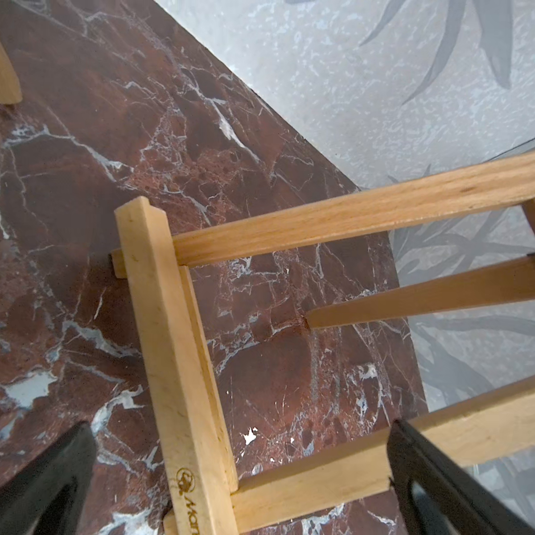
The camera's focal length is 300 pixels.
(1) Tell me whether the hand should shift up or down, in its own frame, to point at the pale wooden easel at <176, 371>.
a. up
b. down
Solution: b. down
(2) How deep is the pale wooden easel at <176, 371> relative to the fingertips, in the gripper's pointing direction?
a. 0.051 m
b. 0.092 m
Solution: a. 0.051 m
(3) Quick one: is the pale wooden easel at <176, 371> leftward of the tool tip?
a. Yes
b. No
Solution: a. Yes
